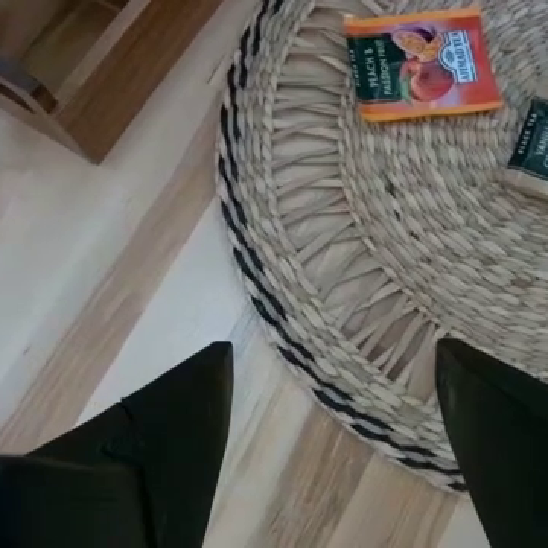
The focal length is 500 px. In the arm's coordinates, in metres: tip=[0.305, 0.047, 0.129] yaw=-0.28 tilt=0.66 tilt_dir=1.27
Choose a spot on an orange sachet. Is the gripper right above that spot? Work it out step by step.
Orange sachet: at (419, 60)
Going straight down, the gripper lands at: (311, 403)
Offset right in the picture: about 0.061 m
Offset up in the picture: about 0.177 m
Picture right, in the arm's axes = (cos(yaw), sin(yaw)) = (cos(-0.28), sin(-0.28)) = (0.961, -0.276)
Picture up, in the arm's axes = (-sin(yaw), cos(yaw)) = (0.276, 0.961)
Move = offset right * picture right + offset up * picture up = 0.061 * (0.961, -0.276) + 0.177 * (0.276, 0.961) = (0.107, 0.153) m
Target = tip + move = (0.305, 0.047) + (0.107, 0.153) = (0.412, 0.200) m
Length of the move = sqrt(0.107^2 + 0.153^2) = 0.187 m
Lined up (within 0.02 m)? 0.187 >= 0.02, so no
